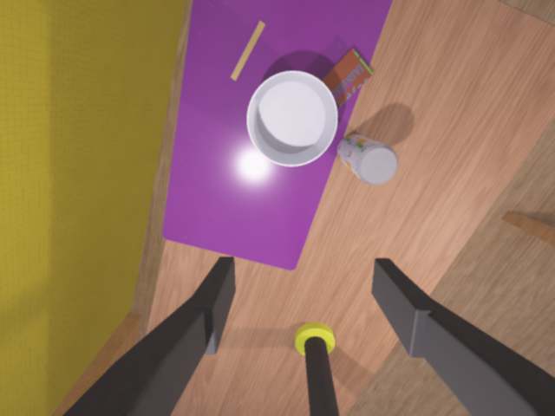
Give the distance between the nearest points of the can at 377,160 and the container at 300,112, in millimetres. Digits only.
28
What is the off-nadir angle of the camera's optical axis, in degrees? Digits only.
21
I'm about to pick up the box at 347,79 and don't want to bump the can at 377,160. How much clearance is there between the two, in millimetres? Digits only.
48
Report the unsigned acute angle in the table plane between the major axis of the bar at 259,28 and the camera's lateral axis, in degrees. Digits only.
57
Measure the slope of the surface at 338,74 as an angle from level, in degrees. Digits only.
0
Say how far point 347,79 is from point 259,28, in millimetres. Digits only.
151
